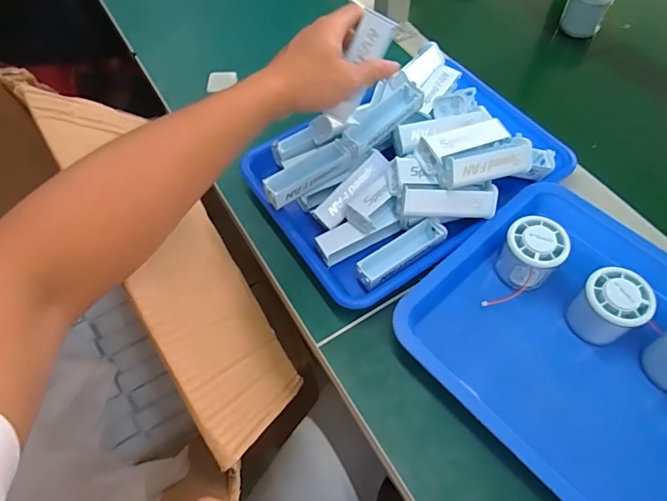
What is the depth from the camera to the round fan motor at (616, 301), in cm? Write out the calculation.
Opposite edges: (567, 308), (656, 307)
Real size across the view ~ 8.5 cm
Size in pixels = sqrt((656 - 567)**2 + (308 - 307)**2) = 89 px
Focal length ~ 460 px
Depth = focal length * real size / size in pixels = 460 * 8.5 / 89 = 43.9 cm
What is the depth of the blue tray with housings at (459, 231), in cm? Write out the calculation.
Opposite edges: (290, 244), (506, 100)
Real size across the view ~ 29.7 cm
Size in pixels = sqrt((506 - 290)**2 + (244 - 100)**2) = 260 px
Depth = focal length * real size / size in pixels = 460 * 29.7 / 260 = 52.5 cm
